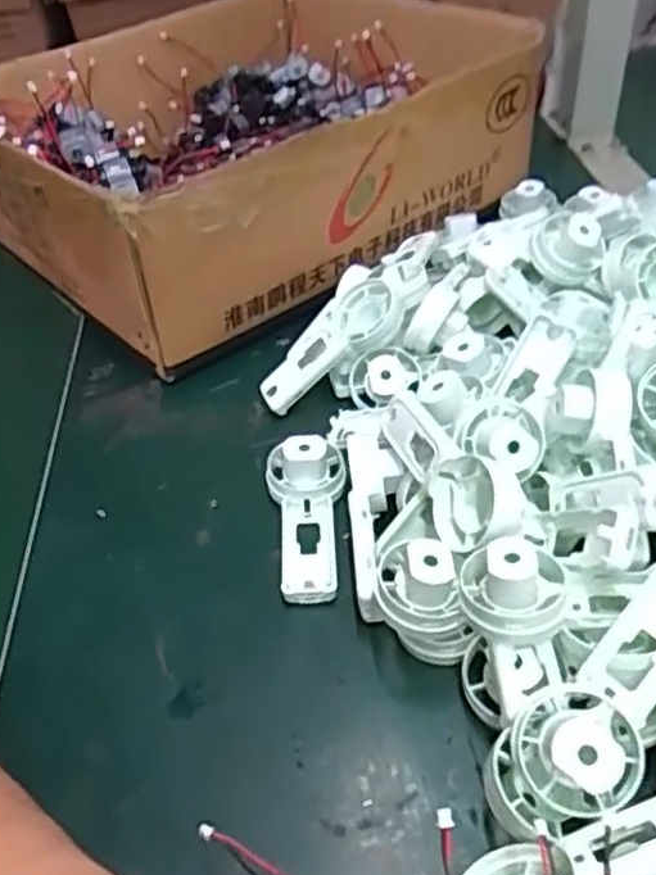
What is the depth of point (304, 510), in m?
0.381
